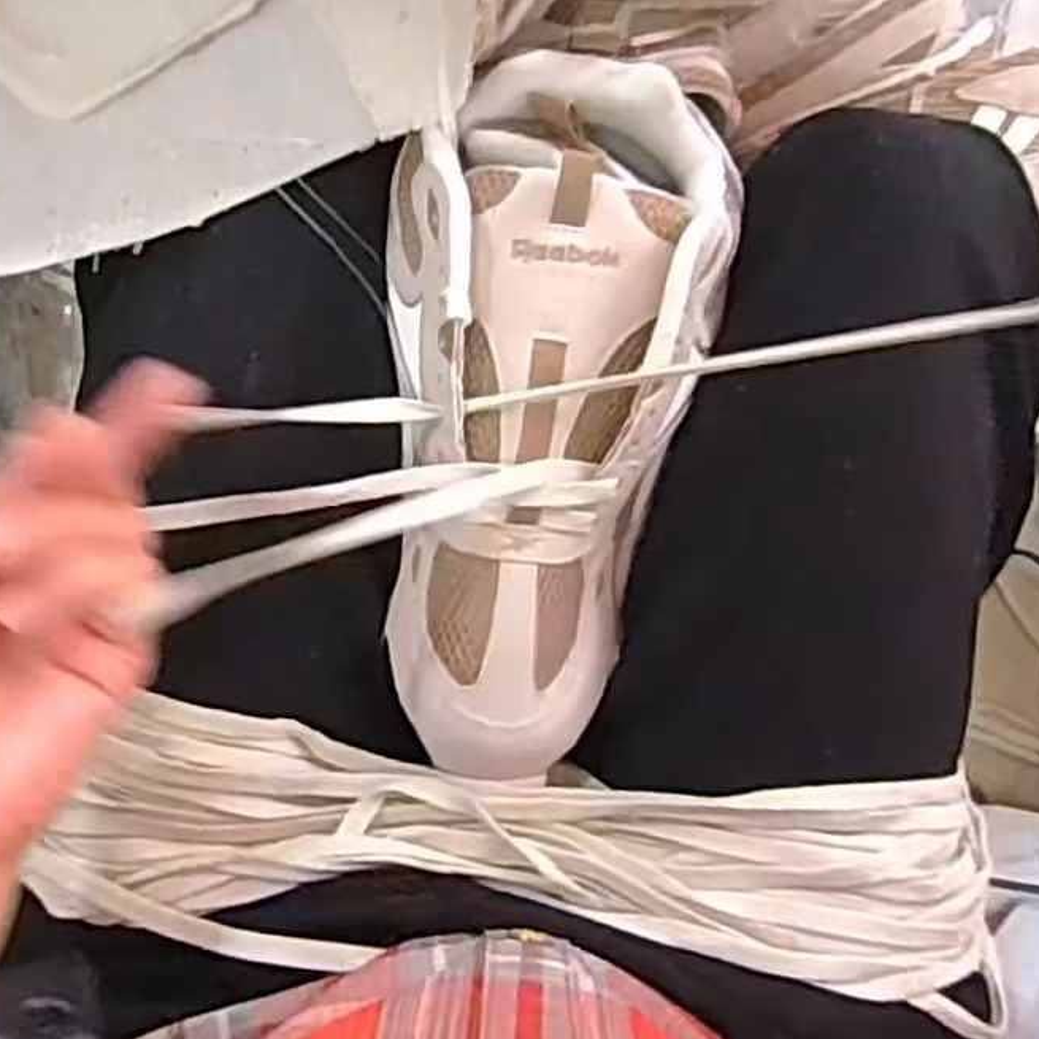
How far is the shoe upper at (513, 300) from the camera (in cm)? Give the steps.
Edges: (586, 56), (495, 782)
Physical size ≈ 24.4 cm
Apparent size = √((586 − 495)² + (782 − 56)²) = 732 px
Focal length ≈ 1100 px
Depth = focal length × physical size / apparent size = 1100 × 24.4 / 732 = 36.7 cm
